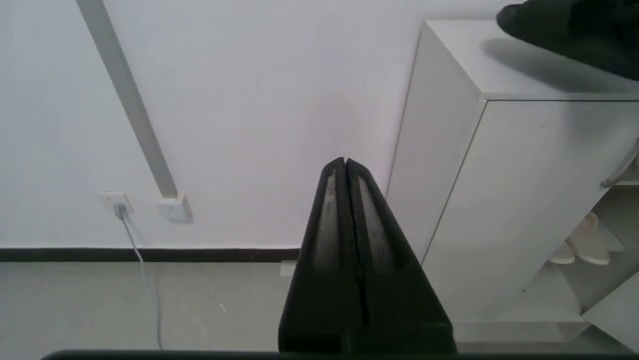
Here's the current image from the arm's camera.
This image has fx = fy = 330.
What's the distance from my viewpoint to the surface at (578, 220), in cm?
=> 49.7 cm
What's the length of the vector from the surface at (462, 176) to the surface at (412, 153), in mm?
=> 190 mm
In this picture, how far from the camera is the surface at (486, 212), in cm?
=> 47.2 cm
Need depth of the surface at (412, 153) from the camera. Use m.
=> 0.600 m
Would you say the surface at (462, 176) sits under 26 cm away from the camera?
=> No
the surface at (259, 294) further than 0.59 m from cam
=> Yes
